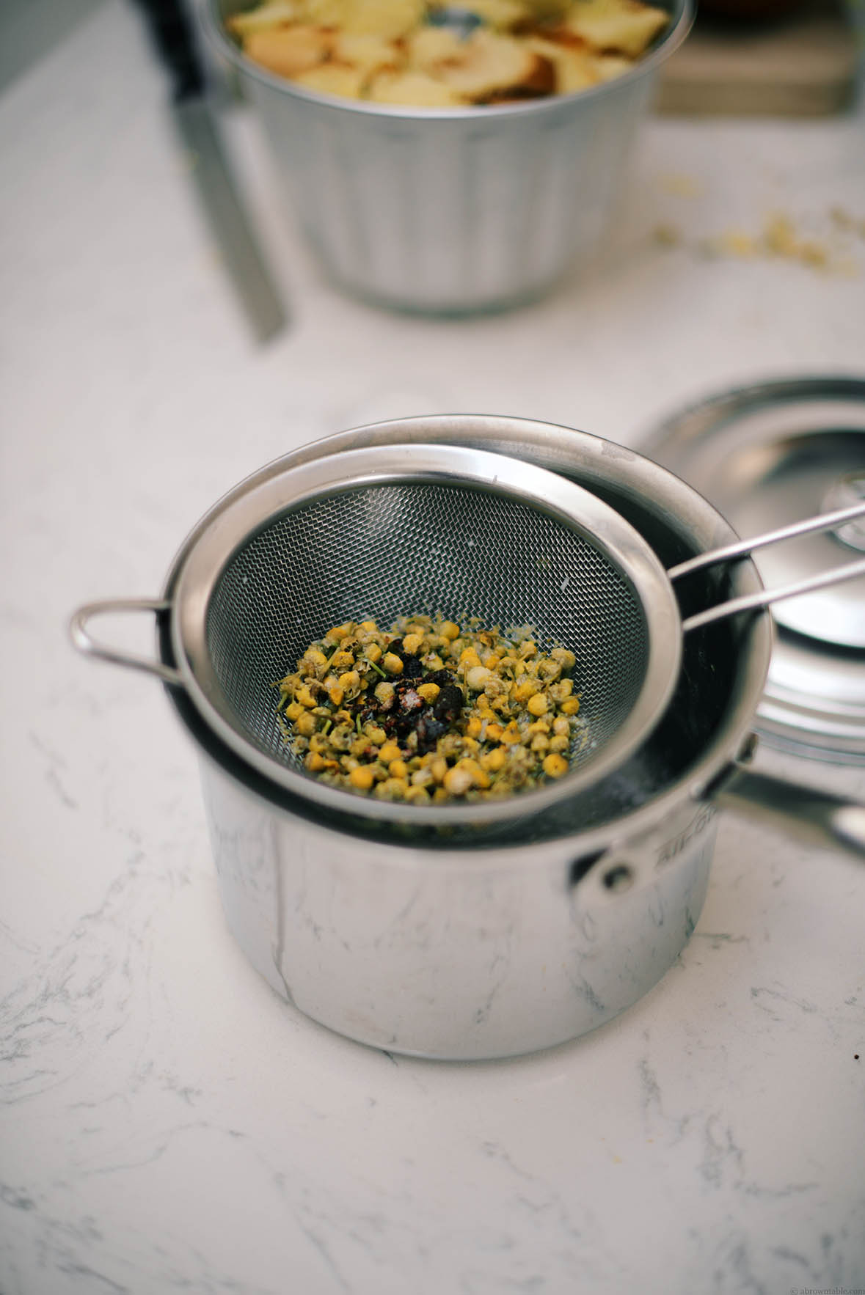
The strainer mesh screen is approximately 13 centimetres in width.
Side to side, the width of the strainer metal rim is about 14 centimetres.
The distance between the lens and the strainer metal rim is 37 centimetres.
